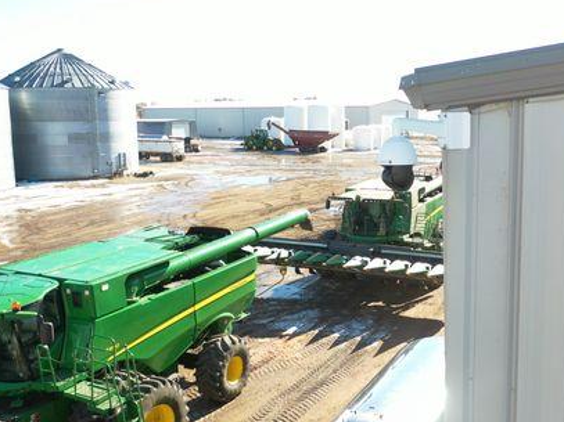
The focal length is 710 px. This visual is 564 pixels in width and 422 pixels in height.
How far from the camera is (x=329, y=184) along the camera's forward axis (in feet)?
102

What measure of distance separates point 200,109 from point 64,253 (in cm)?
6348

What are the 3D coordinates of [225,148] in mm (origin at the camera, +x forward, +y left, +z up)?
(53918, 4277, 4723)

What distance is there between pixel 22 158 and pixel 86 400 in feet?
96.9

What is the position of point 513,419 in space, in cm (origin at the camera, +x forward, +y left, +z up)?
(373, -125, -113)

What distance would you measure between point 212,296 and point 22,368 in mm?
2800

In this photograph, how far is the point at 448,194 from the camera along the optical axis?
3790 mm

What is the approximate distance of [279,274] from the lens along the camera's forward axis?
53.2ft

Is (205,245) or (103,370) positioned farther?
(205,245)

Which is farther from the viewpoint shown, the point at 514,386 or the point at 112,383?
the point at 112,383

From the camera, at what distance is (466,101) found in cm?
362

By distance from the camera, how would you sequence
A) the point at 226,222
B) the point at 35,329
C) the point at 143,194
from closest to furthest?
the point at 35,329
the point at 226,222
the point at 143,194

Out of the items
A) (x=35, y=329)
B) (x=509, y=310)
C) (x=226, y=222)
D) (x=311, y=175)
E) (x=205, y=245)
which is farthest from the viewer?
(x=311, y=175)

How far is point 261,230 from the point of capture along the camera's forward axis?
36.3 feet

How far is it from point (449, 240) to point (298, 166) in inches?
1392

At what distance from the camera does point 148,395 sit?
7.82 m

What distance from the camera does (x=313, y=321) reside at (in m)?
12.9

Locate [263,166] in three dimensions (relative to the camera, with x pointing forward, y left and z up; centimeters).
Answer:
(3935, 99, 246)

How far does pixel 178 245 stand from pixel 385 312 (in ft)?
15.7

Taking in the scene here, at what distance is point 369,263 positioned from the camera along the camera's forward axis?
44.2 ft

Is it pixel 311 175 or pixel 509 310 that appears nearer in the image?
pixel 509 310

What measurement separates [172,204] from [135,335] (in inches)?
733

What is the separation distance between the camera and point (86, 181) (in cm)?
3415
